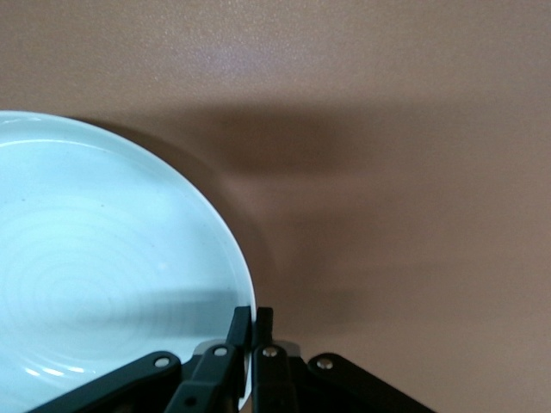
Please determine how far apart the surface at (229, 178) and the surface at (303, 228) are. Tell me briefly.
Around 4.2 centimetres, point to point.
How much distance separates the camera from the surface at (41, 187)? Tell me briefly.
The camera is 14.5 centimetres from the surface at (41, 187).
depth from camera for the surface at (236, 245)
Tell me briefly.
It's 15.1 centimetres away.
How far off is the surface at (315, 302) from whoever took this picture? Tell me briefly.
The depth is 17.4 centimetres.
In this picture, how far from the camera is the surface at (160, 113)? Tell me briefly.
Its depth is about 14.0 centimetres.
Estimate the camera's range to the surface at (229, 178). Tell me briefly.
The depth is 15.0 centimetres.
How far into the scene is the surface at (129, 311), counting from the camera? Tell me briefly.
I'd estimate 16.6 centimetres.
How much distance separates the camera from the surface at (303, 228)? Tell me briefly.
Estimated at 16.0 centimetres.
